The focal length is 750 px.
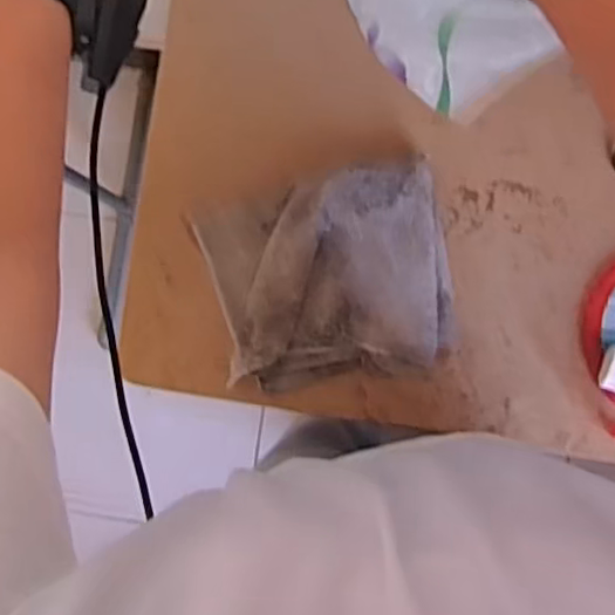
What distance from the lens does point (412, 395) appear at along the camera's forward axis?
72.5 cm

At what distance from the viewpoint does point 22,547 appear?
0.270 metres

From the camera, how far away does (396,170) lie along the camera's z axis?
70.4cm

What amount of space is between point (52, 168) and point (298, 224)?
323mm

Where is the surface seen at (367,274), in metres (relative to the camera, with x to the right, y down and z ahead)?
(0.056, -0.030, 0.705)

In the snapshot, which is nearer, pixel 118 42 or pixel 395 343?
pixel 118 42

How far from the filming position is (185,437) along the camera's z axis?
734 mm

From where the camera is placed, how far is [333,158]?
717 mm

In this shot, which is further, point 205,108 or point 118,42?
point 205,108

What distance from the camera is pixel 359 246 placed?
705 mm

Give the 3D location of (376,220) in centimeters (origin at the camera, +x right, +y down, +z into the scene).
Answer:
(6.4, -8.0, 70.0)

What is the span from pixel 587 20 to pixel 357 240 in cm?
39.2

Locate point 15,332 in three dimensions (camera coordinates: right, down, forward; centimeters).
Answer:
(-13.9, 1.2, 35.8)

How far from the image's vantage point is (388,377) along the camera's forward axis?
2.372 ft

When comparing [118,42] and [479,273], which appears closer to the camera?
[118,42]

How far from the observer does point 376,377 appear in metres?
0.724

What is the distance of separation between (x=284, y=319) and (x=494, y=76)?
0.307m

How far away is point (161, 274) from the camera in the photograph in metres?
0.736

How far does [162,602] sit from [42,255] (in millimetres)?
198

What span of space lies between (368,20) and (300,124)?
0.130 metres

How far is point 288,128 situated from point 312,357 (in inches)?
8.59
